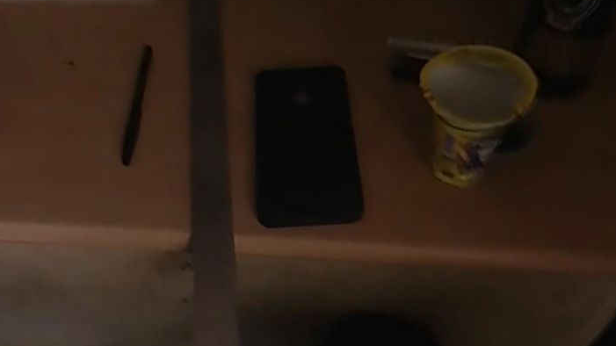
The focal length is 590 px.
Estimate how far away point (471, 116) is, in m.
0.38
